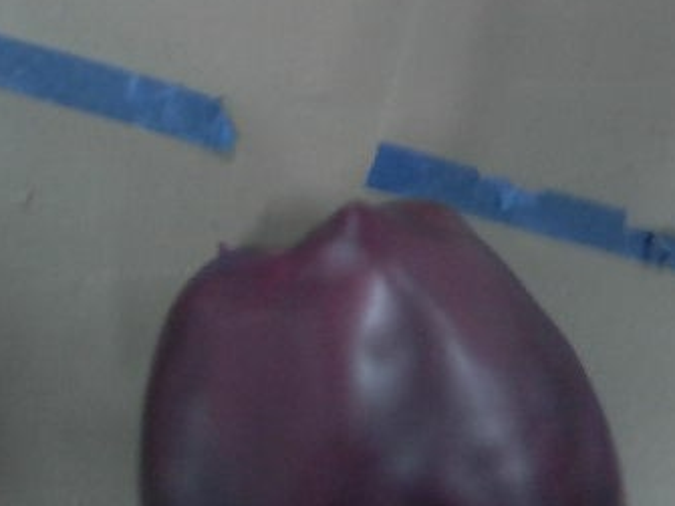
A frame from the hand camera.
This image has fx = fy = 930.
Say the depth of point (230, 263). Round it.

0.18 meters.

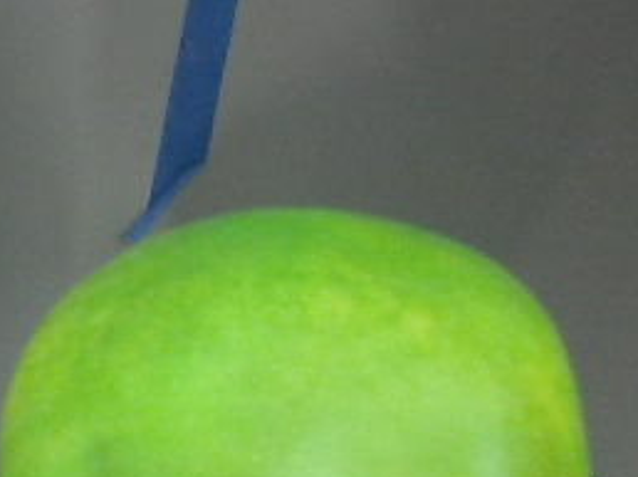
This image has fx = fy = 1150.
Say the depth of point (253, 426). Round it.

0.13 meters.

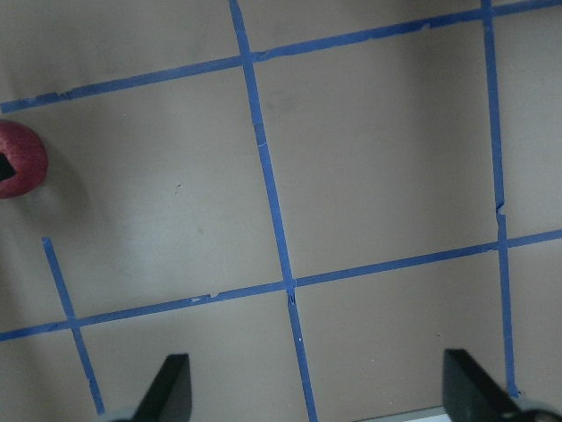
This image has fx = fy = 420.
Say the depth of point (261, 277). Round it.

0.46 meters.

